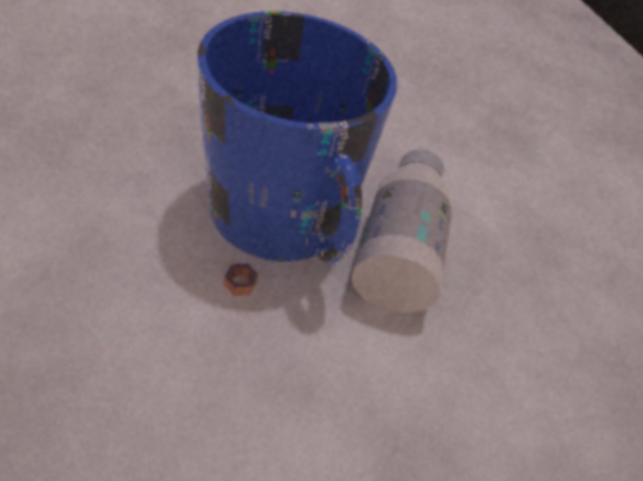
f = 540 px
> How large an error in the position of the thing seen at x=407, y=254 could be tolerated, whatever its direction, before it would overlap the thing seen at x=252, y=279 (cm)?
~5.3 cm.
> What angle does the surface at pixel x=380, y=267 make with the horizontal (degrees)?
~90°.
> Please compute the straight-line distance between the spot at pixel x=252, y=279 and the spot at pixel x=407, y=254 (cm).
~8.7 cm.
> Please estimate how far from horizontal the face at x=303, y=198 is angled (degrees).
~87°.
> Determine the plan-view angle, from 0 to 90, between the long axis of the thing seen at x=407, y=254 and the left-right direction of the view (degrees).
~75°.
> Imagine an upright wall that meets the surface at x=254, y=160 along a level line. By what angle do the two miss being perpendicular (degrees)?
~87°.
